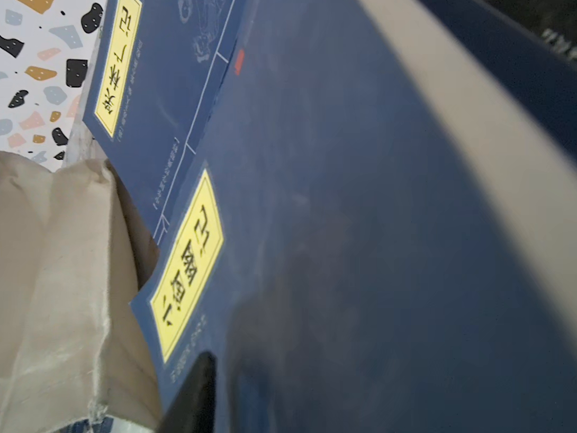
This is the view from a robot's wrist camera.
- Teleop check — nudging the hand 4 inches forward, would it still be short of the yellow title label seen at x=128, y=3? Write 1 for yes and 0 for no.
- 1
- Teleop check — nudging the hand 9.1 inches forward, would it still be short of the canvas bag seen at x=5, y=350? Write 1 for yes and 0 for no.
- 0
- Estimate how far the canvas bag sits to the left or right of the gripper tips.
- 7.4 inches left
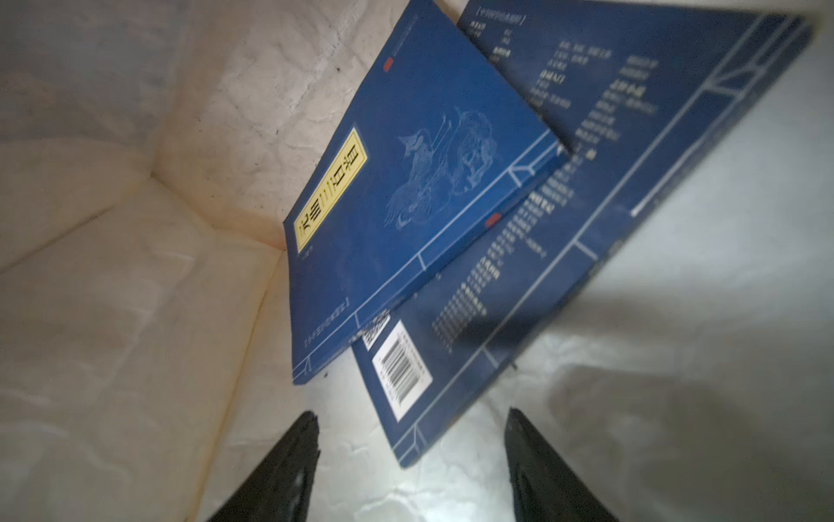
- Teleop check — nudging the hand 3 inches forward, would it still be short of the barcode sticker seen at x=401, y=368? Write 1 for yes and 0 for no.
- 0
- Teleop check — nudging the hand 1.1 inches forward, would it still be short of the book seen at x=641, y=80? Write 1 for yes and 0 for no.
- 1
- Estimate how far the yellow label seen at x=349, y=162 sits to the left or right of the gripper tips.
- 1.8 inches left
